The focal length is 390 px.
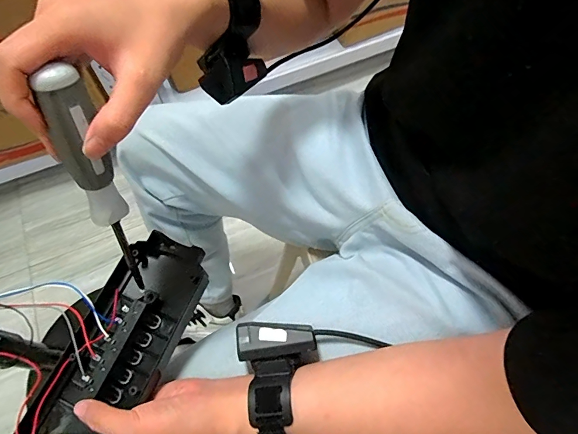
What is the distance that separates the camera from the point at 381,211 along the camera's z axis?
41.1cm

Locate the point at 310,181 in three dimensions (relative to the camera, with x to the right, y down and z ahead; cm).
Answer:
(2.5, -4.2, 47.5)

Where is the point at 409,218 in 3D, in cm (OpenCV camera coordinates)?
(11.6, 0.1, 39.0)

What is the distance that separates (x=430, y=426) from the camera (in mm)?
283

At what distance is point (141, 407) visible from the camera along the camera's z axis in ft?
1.05

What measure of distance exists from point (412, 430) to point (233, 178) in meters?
0.34

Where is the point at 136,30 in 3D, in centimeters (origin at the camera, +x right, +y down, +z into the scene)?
(-9.3, -11.3, 23.5)

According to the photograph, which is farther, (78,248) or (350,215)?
(78,248)

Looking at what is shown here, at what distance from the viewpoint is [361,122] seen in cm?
47.2

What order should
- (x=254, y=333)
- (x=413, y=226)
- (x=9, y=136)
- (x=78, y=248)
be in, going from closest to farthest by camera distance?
(x=254, y=333) → (x=413, y=226) → (x=9, y=136) → (x=78, y=248)

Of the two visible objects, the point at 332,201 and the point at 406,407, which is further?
the point at 332,201

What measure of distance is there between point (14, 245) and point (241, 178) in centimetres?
92.2

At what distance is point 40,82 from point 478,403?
1.106 ft

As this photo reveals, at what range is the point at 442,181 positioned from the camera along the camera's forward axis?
376 millimetres

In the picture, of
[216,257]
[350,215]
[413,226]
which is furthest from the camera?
[216,257]

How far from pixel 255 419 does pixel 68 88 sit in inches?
10.78

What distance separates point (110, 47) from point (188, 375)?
0.30 m

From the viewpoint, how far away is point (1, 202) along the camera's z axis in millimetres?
1129

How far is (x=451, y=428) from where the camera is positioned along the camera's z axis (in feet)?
0.92

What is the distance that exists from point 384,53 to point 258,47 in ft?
1.30

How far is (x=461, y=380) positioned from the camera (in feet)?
0.94

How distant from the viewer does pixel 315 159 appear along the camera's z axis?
477mm

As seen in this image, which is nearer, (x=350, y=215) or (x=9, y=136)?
(x=350, y=215)
